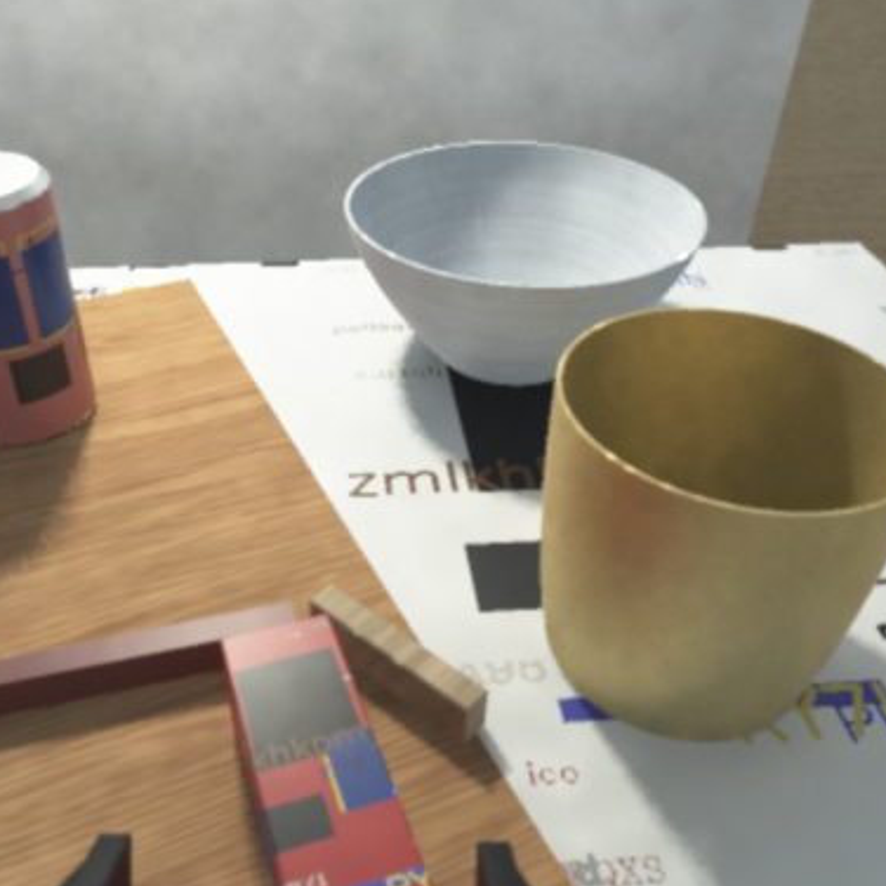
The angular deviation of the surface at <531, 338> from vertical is 29 deg.
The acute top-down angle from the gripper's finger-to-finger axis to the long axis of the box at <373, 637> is 42 deg.
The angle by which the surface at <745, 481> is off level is 85 deg.
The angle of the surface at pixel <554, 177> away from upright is 21 deg.
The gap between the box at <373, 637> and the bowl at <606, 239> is 5.6 inches.
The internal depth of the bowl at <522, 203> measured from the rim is 3.1 inches.
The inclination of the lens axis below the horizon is 37 deg.
